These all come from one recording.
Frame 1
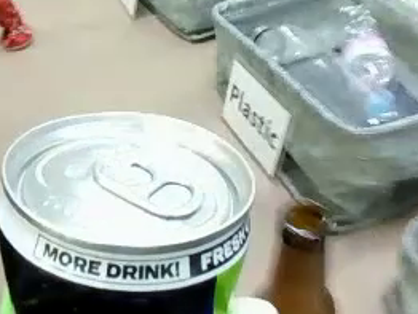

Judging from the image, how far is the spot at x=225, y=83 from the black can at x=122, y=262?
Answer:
It comes to 56.3 centimeters.
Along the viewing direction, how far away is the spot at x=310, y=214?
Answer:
That's 28.3 centimeters.
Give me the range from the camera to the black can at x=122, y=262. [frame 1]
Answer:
I'd estimate 10.6 centimeters.
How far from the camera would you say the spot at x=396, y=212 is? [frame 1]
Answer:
The spot at x=396, y=212 sits about 51.9 centimeters away.
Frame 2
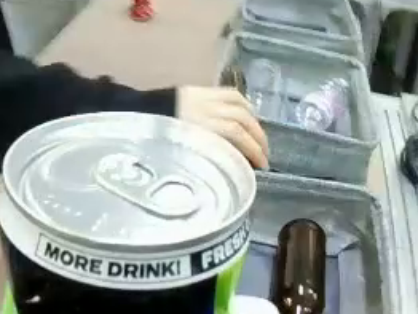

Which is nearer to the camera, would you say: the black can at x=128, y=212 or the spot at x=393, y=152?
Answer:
Going with the black can at x=128, y=212.
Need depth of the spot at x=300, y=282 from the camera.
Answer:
56.1 centimeters from the camera.
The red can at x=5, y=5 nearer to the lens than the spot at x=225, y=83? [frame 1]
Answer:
No
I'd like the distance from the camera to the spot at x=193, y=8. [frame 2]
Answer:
126.2 centimeters.
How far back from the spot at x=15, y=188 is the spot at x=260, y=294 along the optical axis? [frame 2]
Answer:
My estimate is 48.4 centimeters.
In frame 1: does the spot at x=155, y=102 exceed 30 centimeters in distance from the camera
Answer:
Yes
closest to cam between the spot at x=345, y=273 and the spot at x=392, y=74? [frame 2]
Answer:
The spot at x=345, y=273, it seems.
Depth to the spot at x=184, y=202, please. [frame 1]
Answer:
Roughly 11.8 centimeters.
